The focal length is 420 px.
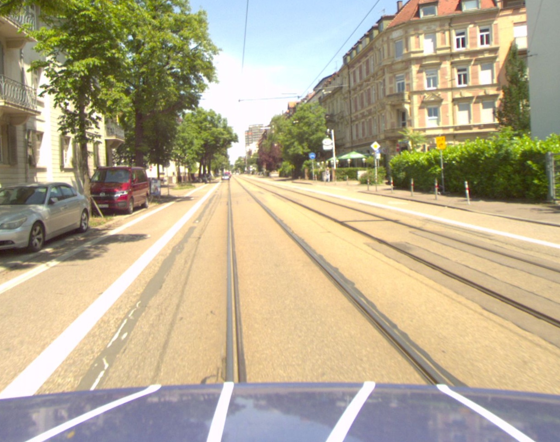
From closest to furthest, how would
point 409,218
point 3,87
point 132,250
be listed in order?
1. point 132,250
2. point 409,218
3. point 3,87

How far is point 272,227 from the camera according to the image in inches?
488

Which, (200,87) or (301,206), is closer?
(301,206)

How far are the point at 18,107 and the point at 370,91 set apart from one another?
1652 inches

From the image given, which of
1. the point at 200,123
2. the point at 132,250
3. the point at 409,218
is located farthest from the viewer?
the point at 200,123

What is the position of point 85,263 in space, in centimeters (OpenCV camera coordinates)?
(-390, 83, 793)

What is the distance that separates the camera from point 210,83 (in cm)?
2344

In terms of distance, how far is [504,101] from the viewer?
132 feet

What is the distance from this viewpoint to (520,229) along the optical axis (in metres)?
12.3

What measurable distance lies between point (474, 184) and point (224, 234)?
1328 centimetres

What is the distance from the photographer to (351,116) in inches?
2266

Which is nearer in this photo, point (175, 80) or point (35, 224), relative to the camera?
point (35, 224)

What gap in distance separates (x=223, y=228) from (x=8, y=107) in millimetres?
9671

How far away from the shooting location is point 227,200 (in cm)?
2356

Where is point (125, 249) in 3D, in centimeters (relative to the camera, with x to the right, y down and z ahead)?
(-365, 65, 938)

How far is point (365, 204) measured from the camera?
19.1 m

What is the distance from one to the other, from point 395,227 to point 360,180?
27.0 meters

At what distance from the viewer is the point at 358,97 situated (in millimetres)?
54031

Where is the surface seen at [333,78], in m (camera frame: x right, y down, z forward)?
(7.93, -22.75, 65.63)

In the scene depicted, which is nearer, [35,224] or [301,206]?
[35,224]

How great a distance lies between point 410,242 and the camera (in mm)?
9556

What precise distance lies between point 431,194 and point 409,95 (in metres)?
23.3

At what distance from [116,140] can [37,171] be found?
39.1 ft
